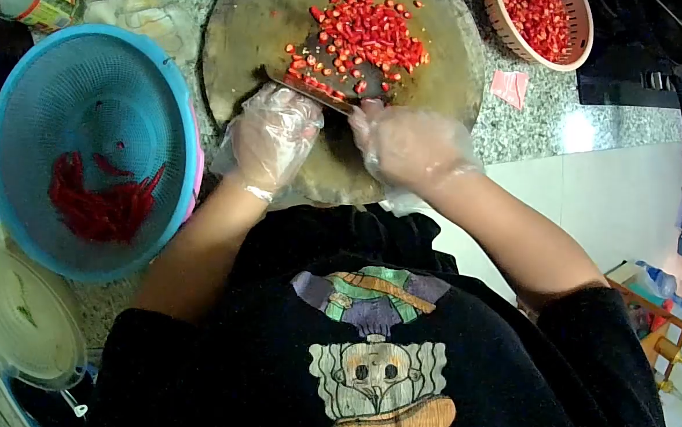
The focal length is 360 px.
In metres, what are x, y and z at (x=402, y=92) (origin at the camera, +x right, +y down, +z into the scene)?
(0.077, -0.149, 0.420)

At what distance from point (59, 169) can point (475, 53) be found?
578 mm

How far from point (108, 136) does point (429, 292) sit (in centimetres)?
40.5

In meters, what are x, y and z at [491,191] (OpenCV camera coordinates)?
(0.141, -0.020, 0.311)

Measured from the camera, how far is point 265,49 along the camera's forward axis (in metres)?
0.375

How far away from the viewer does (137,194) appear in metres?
0.395

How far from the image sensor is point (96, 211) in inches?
15.15

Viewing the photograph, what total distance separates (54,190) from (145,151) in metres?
0.151

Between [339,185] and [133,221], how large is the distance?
0.884ft

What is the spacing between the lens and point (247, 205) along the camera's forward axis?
366 mm

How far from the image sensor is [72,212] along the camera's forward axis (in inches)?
14.77

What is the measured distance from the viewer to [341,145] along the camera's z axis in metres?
0.422

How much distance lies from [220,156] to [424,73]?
0.891 feet

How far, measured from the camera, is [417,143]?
321 millimetres

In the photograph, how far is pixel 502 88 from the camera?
1.585 ft

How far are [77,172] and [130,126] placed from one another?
98mm

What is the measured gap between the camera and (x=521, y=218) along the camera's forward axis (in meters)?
0.309

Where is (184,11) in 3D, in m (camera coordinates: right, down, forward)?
(-0.196, -0.263, 0.372)
